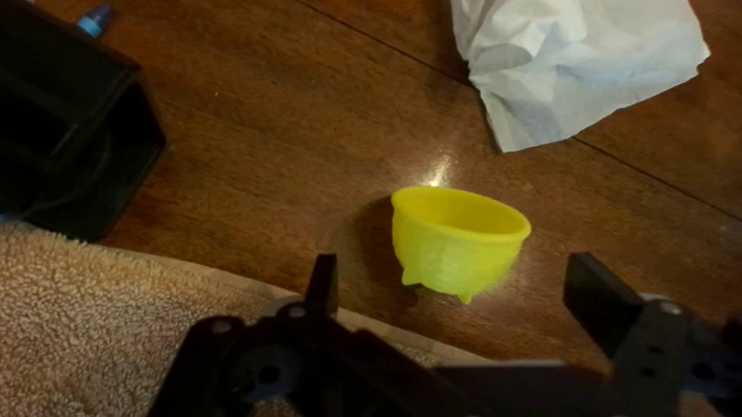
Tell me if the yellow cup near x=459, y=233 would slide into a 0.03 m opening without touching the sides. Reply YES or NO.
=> NO
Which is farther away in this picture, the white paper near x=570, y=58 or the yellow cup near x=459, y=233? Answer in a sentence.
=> Between the white paper near x=570, y=58 and the yellow cup near x=459, y=233, the greater distance from the camera belongs to the white paper.
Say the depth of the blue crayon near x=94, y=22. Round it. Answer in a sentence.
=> From the viewpoint of this photo, the blue crayon near x=94, y=22 is 18 cm away.
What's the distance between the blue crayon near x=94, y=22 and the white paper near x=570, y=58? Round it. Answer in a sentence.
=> Measured in 3D, the distance from the blue crayon near x=94, y=22 to the white paper near x=570, y=58 is 23 cm.
